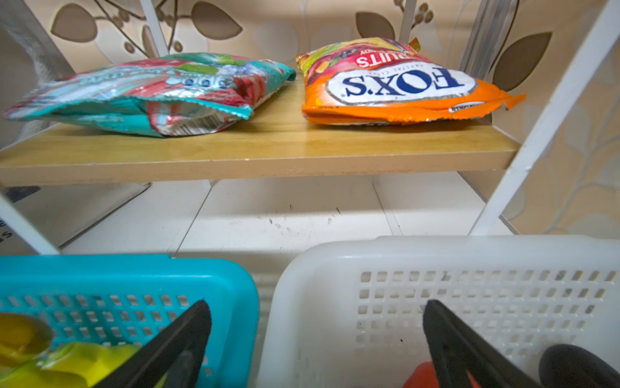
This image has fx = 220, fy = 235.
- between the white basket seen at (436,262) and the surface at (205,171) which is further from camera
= white basket seen at (436,262)
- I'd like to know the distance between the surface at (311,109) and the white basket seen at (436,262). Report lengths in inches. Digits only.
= 4.6
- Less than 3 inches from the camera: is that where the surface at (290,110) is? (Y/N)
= N
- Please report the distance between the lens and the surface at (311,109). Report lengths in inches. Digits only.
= 4.8
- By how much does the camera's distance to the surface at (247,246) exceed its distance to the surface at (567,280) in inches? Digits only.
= 5.1
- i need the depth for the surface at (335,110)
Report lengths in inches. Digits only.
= 4.8
